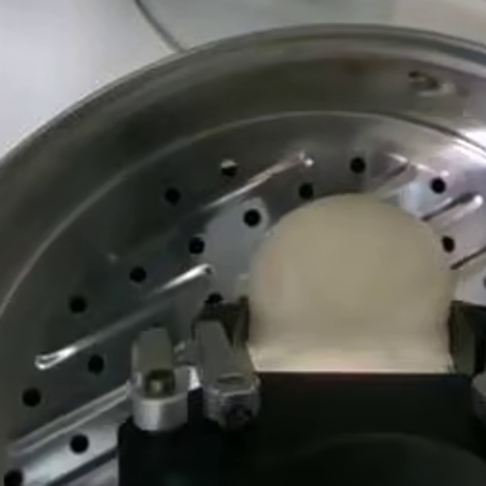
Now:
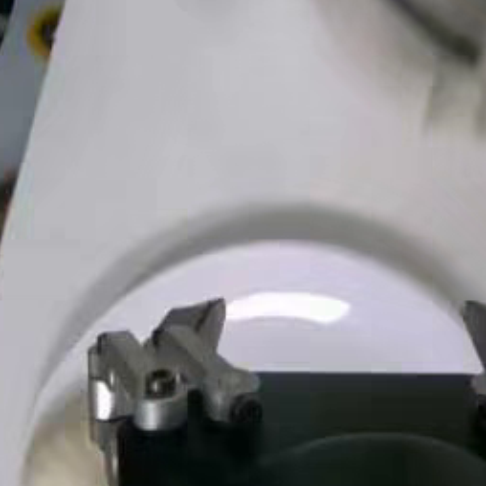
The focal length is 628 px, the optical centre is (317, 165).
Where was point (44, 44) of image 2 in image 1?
out of view
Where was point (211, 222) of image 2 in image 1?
out of view
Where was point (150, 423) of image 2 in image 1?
on the gripper
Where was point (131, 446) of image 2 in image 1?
on the gripper
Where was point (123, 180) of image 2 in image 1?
out of view
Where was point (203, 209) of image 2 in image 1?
out of view
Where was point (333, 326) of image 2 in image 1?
out of view
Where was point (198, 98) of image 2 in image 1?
out of view
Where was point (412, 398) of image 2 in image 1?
on the gripper
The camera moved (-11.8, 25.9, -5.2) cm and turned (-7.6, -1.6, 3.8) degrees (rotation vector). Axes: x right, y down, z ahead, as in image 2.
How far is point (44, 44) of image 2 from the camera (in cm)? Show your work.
Same point in image 1: out of view, so can't triangulate
Depth by eye ≈ 90.6 cm
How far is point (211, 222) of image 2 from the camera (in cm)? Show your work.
Same point in image 1: out of view, so can't triangulate
Depth by eye ≈ 41.5 cm
